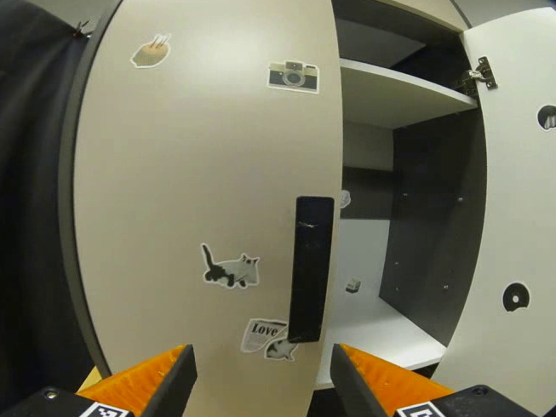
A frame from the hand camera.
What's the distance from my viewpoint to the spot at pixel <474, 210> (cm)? The z-distance from the camera to the spot at pixel <474, 210> is 33.8 centimeters.
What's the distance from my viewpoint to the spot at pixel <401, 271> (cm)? The z-distance from the camera to the spot at pixel <401, 271> is 51.6 centimeters.
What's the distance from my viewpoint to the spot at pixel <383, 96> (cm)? The z-distance from the camera to the spot at pixel <383, 96> is 36.7 centimeters.
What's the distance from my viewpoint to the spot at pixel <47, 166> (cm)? The z-distance from the camera to the spot at pixel <47, 166> is 61.0 centimeters.
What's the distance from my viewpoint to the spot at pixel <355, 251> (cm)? The z-distance from the camera to the spot at pixel <355, 251> is 56.7 centimeters.
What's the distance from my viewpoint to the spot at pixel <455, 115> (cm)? The z-distance from the camera to the spot at pixel <455, 115> is 36.8 centimeters.
